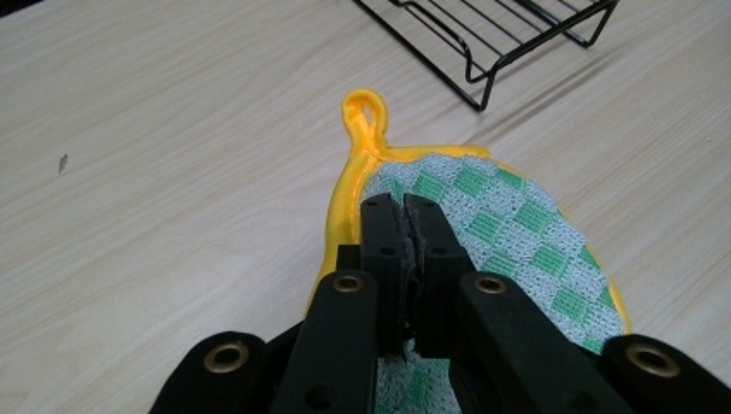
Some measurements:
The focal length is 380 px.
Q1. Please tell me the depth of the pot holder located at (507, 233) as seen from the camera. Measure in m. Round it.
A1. approximately 0.13 meters

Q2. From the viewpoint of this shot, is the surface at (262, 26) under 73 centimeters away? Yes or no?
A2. yes

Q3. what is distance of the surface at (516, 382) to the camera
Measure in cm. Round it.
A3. approximately 5 centimeters

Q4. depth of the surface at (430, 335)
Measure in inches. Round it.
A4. approximately 3 inches

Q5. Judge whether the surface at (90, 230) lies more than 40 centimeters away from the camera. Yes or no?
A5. no

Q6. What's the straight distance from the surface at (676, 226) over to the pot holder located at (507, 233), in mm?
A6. approximately 150 millimeters

